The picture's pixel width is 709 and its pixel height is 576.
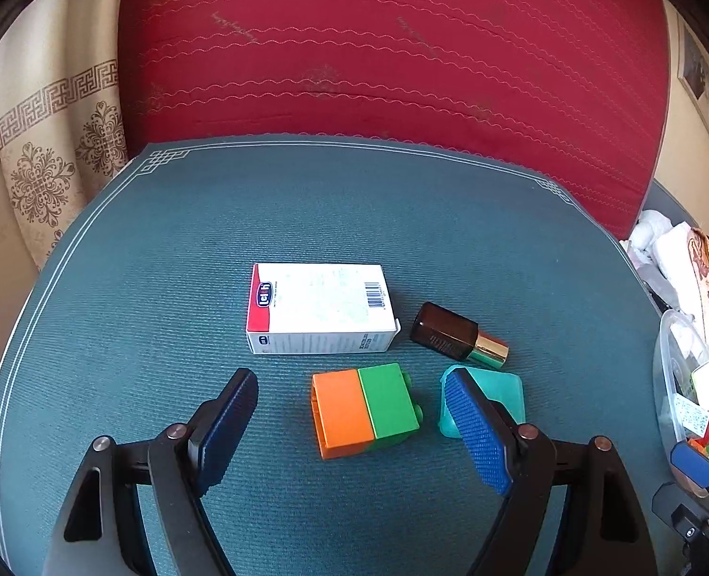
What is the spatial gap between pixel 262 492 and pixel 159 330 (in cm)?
11.0

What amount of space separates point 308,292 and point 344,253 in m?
0.073

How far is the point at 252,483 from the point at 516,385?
0.142 m

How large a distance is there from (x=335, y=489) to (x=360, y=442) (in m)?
0.034

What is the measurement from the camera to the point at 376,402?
107 millimetres

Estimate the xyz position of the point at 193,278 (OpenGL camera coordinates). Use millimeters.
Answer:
(-109, 7, -175)

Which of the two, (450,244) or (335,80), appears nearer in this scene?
(450,244)

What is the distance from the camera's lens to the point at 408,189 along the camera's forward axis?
11.73 inches

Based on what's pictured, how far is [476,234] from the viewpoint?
0.257 meters

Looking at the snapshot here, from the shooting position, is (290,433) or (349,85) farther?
(349,85)

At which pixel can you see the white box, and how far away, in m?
[320, 309], 0.141 m

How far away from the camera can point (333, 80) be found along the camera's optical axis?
1.291 feet

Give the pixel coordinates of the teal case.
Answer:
(501, 395)

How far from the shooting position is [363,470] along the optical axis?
0.369 feet

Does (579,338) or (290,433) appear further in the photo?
(579,338)

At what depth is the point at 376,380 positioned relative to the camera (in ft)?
0.372

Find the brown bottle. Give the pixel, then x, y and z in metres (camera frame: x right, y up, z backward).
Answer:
(458, 336), at (0.058, -0.027, -0.151)

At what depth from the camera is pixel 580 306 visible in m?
0.211

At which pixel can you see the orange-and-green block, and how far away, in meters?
[366, 410], 0.104 meters

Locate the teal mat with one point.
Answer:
[166,272]

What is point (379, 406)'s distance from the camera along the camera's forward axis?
0.348 ft

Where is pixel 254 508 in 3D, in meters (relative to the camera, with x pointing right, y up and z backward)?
(-0.043, -0.095, -0.092)
